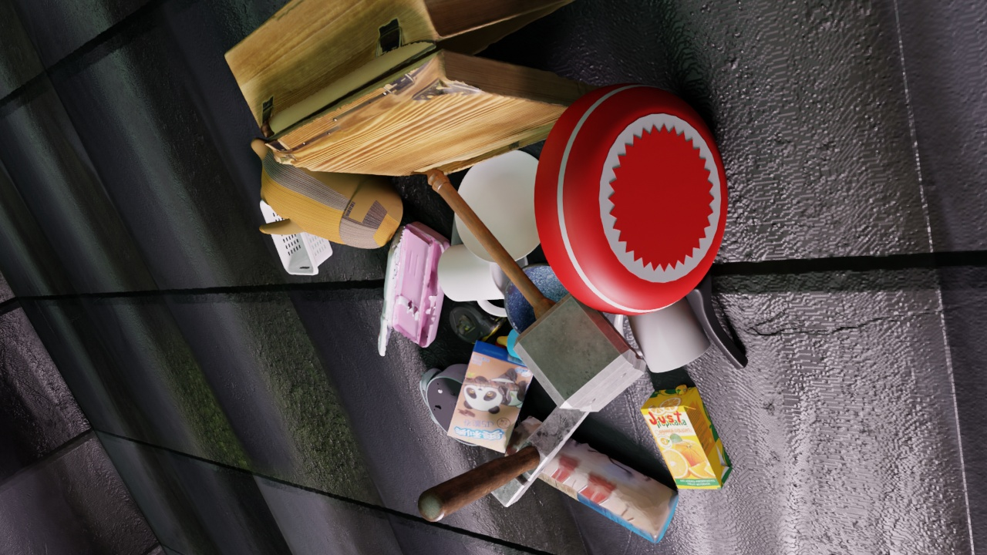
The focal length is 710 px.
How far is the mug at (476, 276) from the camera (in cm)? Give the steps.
Opposite edges: (445, 249), (506, 316)
Actual size across the line of sight: about 11.5 cm
Apparent size = sqrt((506 - 445)^2 + (316 - 249)^2) = 91 px
Distance = focal length * actual size / apparent size = 710 * 11.5 / 91 = 89.7 cm
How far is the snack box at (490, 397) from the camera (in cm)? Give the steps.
Opposite edges: (505, 349), (473, 445)
Actual size across the line of sight: about 13.9 cm
Apparent size = sqrt((505 - 473)^2 + (445 - 349)^2) = 101 px
Distance = focal length * actual size / apparent size = 710 * 13.9 / 101 = 97.7 cm
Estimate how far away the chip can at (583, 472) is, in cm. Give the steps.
Opposite edges: (512, 434), (671, 520)
Actual size across the line of sight: about 24.3 cm
Apparent size = sqrt((671 - 512)^2 + (520 - 434)^2) = 181 px
Distance = focal length * actual size / apparent size = 710 * 24.3 / 181 = 95.3 cm
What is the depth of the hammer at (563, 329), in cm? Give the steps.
Opposite edges: (425, 173), (618, 394)
Actual size across the line of sight: about 31.2 cm
Apparent size = sqrt((618 - 425)^2 + (394 - 173)^2) = 293 px
Distance = focal length * actual size / apparent size = 710 * 31.2 / 293 = 75.6 cm
